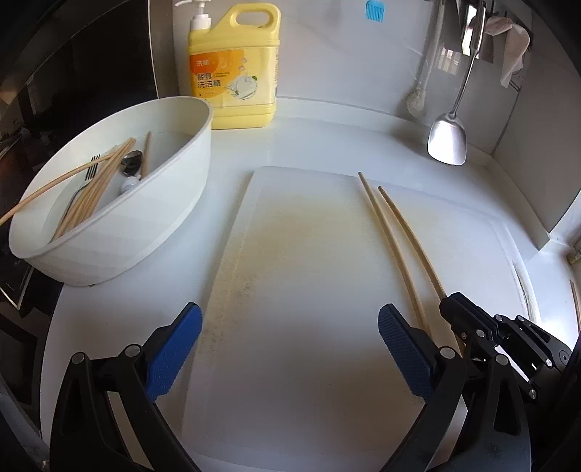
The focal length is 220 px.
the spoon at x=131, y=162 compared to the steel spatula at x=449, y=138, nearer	the spoon
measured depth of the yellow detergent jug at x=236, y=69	242 mm
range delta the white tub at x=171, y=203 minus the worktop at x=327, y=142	-160 mm
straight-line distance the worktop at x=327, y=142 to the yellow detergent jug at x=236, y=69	180 mm
